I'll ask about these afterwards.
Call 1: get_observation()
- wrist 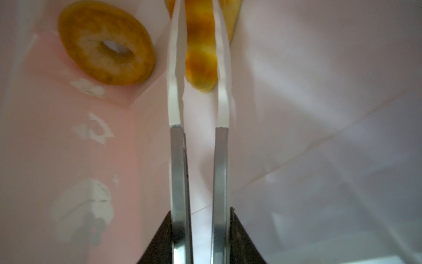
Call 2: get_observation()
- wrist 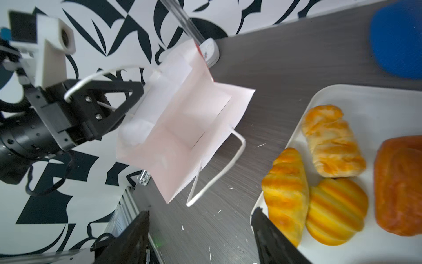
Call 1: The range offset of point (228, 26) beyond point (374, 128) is 42 millimetres.
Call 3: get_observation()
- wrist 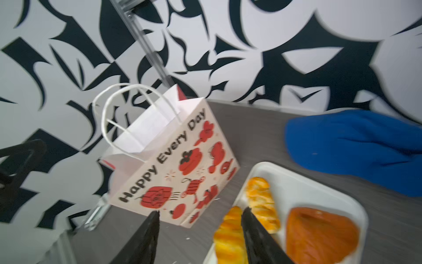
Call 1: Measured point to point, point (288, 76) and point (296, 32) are 33 millimetres apart.
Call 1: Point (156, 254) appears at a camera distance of 62 millimetres.
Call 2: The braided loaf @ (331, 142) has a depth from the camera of 225 millimetres.
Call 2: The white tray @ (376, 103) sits 236 millimetres from the camera.
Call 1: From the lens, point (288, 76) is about 122 millimetres away.
